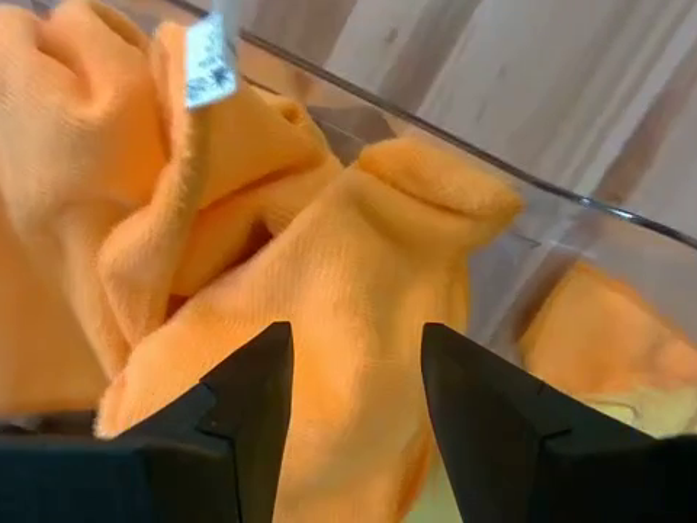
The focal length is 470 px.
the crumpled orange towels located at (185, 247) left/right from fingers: Left by 5.3 centimetres
